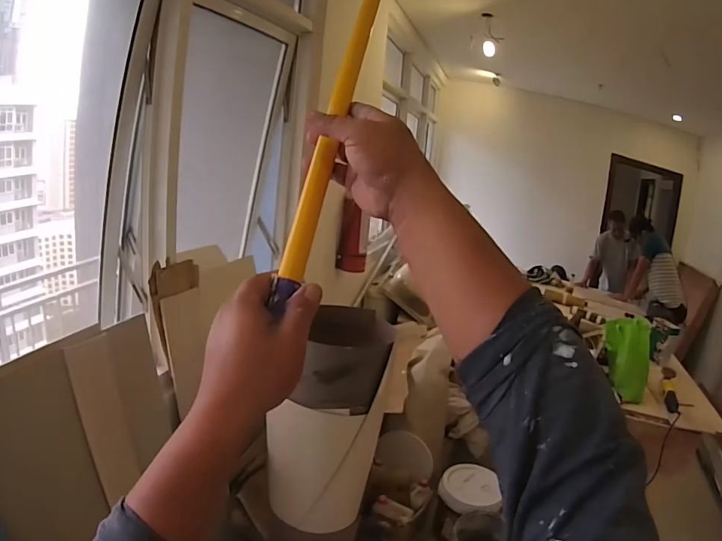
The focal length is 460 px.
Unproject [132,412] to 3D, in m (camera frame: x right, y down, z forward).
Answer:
(-0.561, 0.343, 0.997)

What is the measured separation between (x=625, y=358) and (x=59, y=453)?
1.893 m

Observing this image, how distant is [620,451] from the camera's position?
9.70 inches

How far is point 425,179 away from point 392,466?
181.1 centimetres

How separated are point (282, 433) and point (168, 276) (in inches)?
20.47

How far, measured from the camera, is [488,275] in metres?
0.321

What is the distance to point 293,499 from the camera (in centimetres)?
112.2

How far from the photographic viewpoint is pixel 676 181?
440.9 cm

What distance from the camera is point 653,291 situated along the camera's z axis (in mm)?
3119

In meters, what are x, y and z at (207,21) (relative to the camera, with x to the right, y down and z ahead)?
(-0.525, -0.932, 1.448)

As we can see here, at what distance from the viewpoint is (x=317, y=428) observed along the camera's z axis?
1.053 meters

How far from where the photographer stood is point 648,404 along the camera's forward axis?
1.566 m

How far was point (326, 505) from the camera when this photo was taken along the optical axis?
3.661 ft

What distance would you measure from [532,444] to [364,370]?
2.589 feet

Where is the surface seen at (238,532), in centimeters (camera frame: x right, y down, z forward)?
(-41.0, 89.9, 136.5)

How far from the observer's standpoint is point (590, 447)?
0.249 metres
